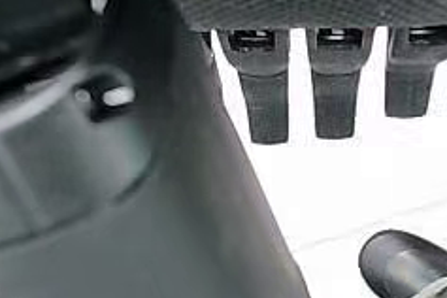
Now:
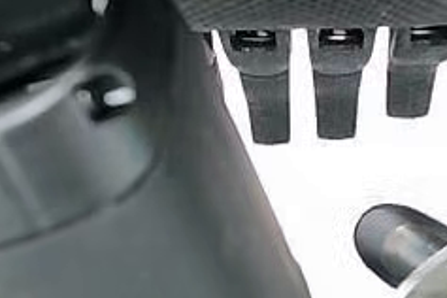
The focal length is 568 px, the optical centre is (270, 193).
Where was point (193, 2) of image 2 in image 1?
on the gripper
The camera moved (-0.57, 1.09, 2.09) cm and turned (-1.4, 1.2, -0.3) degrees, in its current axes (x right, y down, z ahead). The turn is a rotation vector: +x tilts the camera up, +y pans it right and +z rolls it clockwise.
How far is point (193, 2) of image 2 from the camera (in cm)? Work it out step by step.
Same point in image 1: it moves with the camera, so can't triangulate
Estimated depth ≈ 7.5 cm
